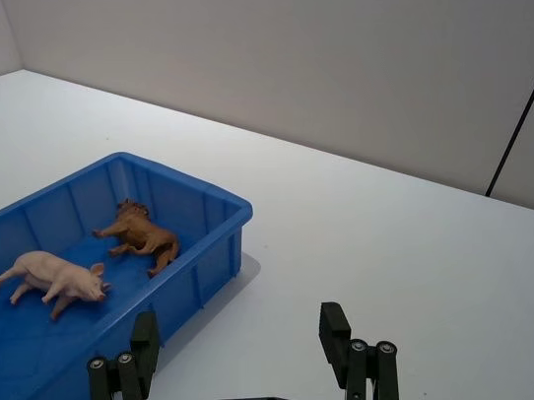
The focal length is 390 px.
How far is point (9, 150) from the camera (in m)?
0.577
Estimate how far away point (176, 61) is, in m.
0.636
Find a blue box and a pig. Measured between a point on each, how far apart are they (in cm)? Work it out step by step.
Blue box: at (0, 370), depth ≈ 29.0 cm
Pig: at (46, 272), depth ≈ 33.1 cm
Offset in the image plane ≈ 7.1 cm
Depth offset = 33.1 − 29.0 = 4.1 cm
Straight-line distance = √(offset in the image plane² + depth offset²) = √(7.1² + 4.1²) = 8.2 cm
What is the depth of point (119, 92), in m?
0.763
